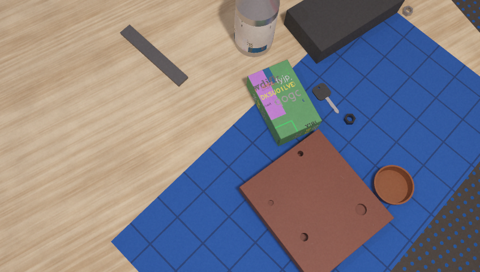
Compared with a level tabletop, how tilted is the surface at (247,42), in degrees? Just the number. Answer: 90
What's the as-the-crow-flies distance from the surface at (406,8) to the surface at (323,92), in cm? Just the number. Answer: 23.1
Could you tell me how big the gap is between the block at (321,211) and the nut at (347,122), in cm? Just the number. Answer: 5.2
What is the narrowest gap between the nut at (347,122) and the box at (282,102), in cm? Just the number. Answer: 4.7
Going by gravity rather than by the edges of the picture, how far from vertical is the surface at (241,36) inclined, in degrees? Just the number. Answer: 0
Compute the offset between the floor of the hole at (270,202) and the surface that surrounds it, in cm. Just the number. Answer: 0.4
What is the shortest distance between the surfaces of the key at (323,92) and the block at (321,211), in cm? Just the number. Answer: 5.2
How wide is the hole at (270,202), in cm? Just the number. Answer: 0.9
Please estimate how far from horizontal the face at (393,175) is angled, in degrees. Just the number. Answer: 0
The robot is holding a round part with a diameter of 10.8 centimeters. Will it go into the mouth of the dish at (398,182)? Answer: No.
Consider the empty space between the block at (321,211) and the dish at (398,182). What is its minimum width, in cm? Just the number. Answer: 0.8
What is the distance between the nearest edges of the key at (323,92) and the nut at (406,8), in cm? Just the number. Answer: 20.8
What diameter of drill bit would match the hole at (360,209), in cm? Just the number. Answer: 1.7
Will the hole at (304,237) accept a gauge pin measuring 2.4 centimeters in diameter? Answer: No.
